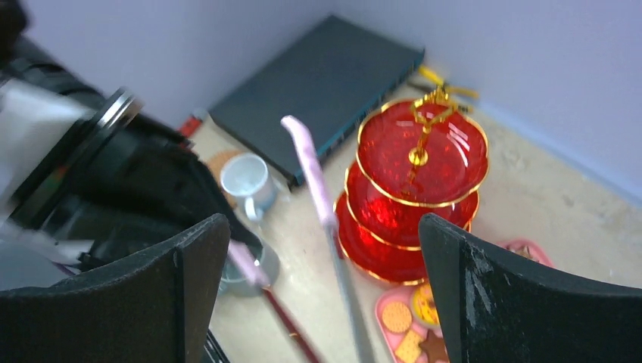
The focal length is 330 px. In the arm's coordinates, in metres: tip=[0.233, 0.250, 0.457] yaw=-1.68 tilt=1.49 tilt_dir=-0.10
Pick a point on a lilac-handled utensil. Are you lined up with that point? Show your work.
Lilac-handled utensil: at (239, 253)
Going straight down, the gripper lands at: (355, 353)
Error right in the image ≈ -0.064 m
Error up in the image ≈ 0.014 m
Image right, in the arm's axes = (cos(yaw), sin(yaw)) = (cos(-1.68), sin(-1.68)) = (-0.109, -0.994)
Image up, in the arm's axes = (-sin(yaw), cos(yaw)) = (0.994, -0.109)
Move = error right × image right + error up × image up = -0.064 × (-0.109, -0.994) + 0.014 × (0.994, -0.109) = (0.021, 0.062) m
Goal = tip + move = (0.233, 0.250) + (0.021, 0.062) = (0.254, 0.312) m
Length of the move = √(0.021² + 0.062²) = 0.065 m
Lined up (within 0.02 m)? 0.065 ≥ 0.02, so no
